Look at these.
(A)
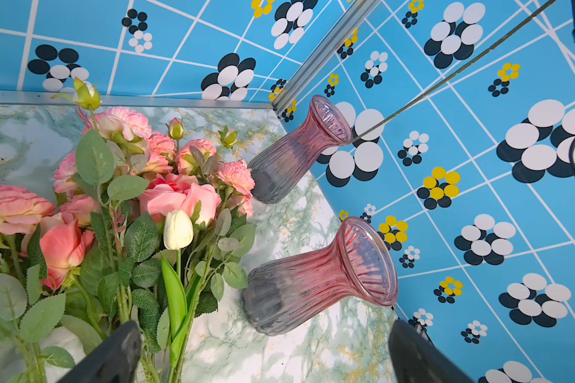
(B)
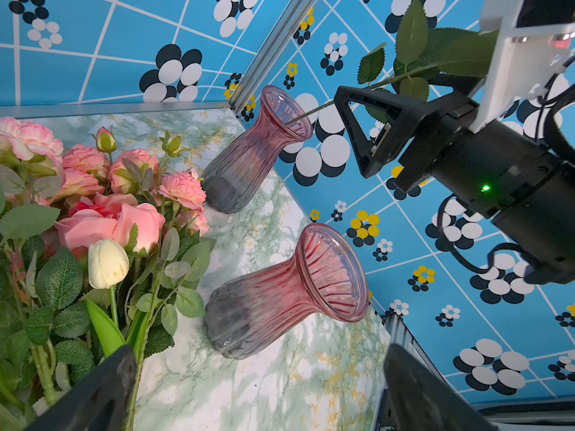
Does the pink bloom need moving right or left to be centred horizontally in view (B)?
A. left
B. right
B.
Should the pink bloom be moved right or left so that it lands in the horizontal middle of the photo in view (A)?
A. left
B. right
B.
